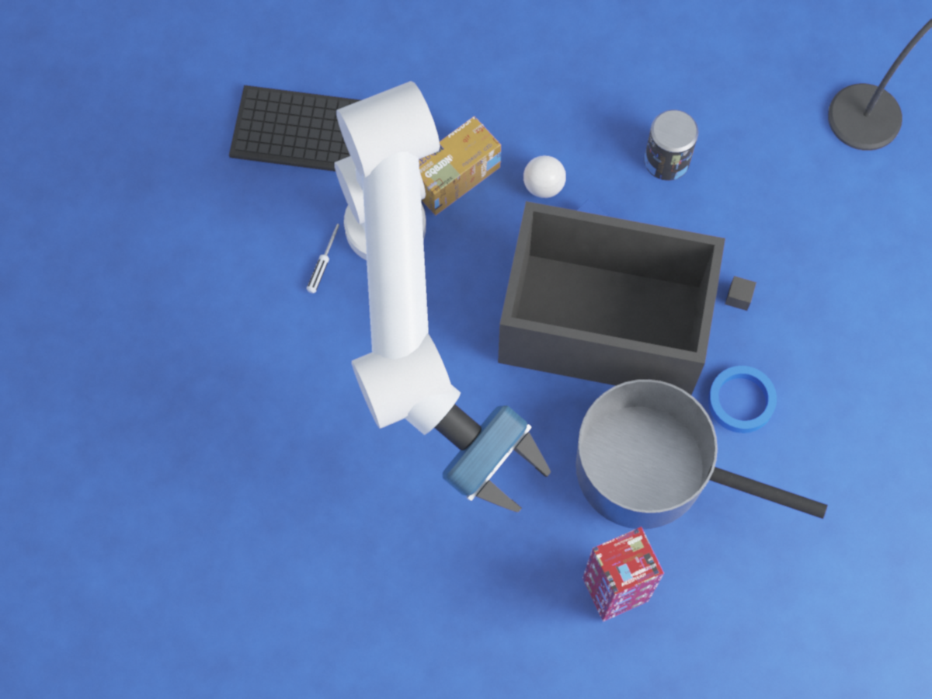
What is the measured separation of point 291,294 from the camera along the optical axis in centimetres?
248.4

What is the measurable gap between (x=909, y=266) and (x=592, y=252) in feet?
1.665

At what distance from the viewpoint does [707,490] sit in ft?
7.793

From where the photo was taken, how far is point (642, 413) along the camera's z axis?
2.412 m

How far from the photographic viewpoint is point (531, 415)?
2.416 m

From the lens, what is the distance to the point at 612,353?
2304mm

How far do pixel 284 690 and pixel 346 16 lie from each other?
3.670 ft

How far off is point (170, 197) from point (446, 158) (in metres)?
0.453

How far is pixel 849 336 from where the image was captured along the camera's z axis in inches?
96.77

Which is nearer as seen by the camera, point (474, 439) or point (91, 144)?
point (474, 439)

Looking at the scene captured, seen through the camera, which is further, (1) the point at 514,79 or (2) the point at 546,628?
(1) the point at 514,79

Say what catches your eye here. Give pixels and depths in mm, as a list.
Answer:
- pot (657, 457): 2388 mm
- box (622, 574): 2127 mm

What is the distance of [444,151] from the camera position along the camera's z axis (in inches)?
97.60

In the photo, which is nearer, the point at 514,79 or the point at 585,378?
the point at 585,378

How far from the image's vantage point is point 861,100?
257.8 centimetres

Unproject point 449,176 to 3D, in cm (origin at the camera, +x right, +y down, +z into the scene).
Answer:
(-2.6, -26.9, 246.4)

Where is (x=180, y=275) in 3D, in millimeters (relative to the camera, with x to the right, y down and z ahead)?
(-451, -117, 2496)

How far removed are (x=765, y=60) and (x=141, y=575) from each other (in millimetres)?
1304
